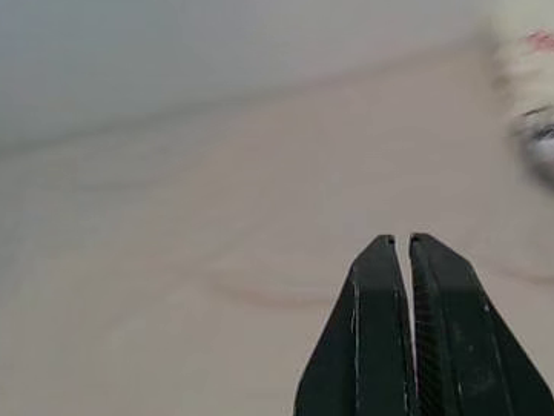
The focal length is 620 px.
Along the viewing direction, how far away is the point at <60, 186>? 99.7cm
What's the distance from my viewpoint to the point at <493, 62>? 85.7cm
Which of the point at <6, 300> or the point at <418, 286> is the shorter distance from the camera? the point at <418, 286>
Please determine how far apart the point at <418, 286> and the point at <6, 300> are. 82.1cm
